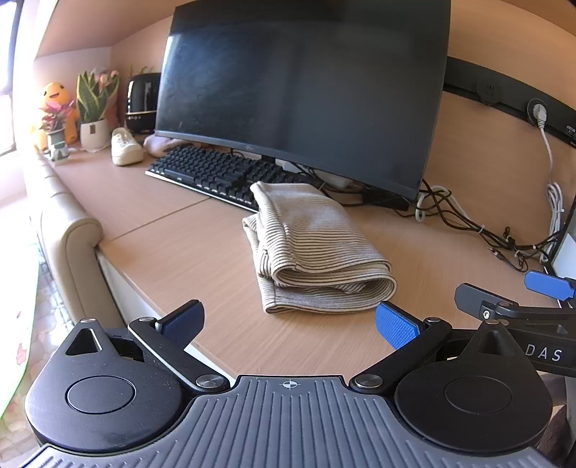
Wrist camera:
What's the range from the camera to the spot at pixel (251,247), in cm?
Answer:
About 40.2 centimetres.
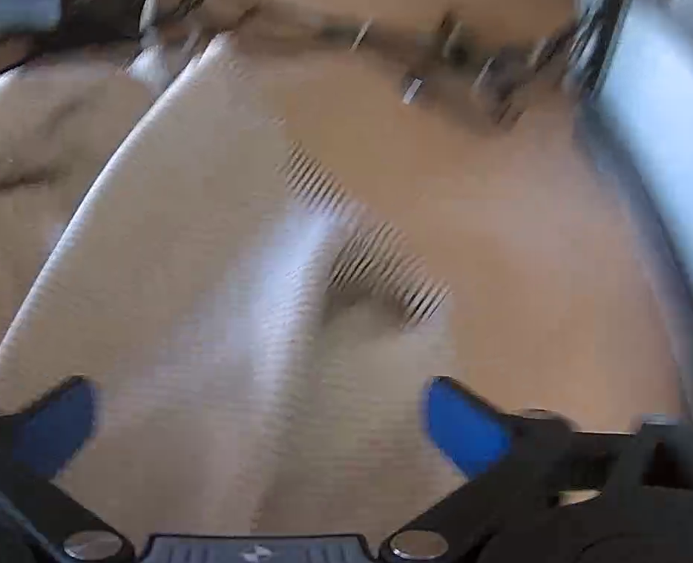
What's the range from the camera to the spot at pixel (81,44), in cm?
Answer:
About 40.0 centimetres.
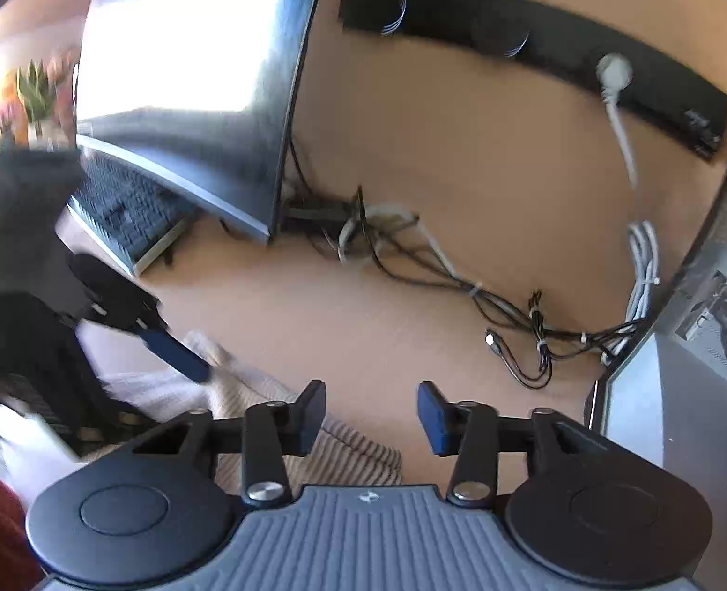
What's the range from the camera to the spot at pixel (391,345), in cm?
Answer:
About 37.1 centimetres.
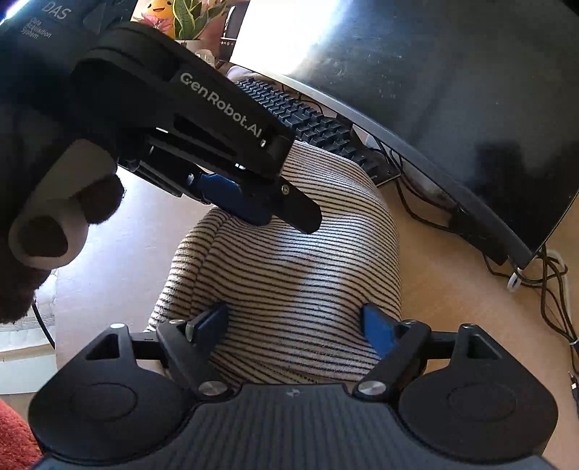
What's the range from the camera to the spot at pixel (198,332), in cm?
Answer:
About 9.7 centimetres.
